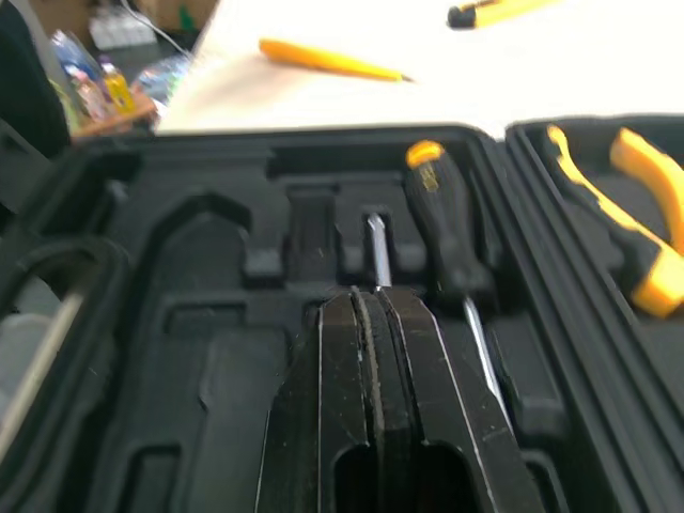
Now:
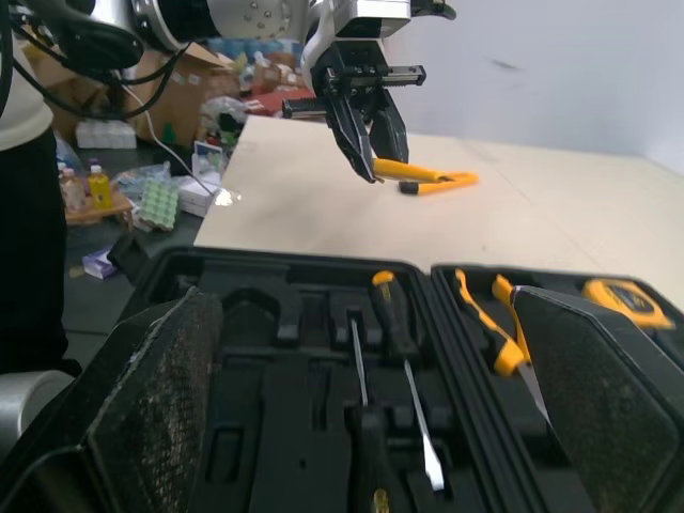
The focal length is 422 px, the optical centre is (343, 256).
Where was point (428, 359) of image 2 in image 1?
[509, 293]
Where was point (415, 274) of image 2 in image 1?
[478, 141]
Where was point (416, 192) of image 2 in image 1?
[473, 24]
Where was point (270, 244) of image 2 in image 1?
[259, 121]
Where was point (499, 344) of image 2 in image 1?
[646, 256]
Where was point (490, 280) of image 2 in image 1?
[606, 141]
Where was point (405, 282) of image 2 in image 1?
[462, 158]
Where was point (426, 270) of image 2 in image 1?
[498, 134]
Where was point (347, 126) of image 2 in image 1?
out of view
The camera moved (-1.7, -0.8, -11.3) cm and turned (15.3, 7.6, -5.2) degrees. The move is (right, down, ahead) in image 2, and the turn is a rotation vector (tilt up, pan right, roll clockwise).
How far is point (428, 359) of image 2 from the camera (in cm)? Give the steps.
In image 1: (509, 293)
Lens distortion: small
Corrected for the turn = (509, 293) rotated by (-15.3, -7.6, 5.2) degrees = (446, 421)
Shift in y = 421 - 359 = 62 px
Pixels from centre = 421 - 256 = 165 px
Depth = (focal length * move down - pixels from centre * move ahead) / shift = (422 * (-0.8) - 165 * (-11.3)) / 62 = (-337.6 - (-1864.5)) / 62 = 1526.9 / 62 = 24.6 cm
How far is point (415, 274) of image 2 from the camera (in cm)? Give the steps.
In image 1: (478, 141)
Lens distortion: small
Corrected for the turn = (478, 141) rotated by (-15.3, -7.6, 5.2) degrees = (419, 268)
Shift in y = 268 - 274 = -6 px, too small to triangulate
Depth ≈ 31.1 cm
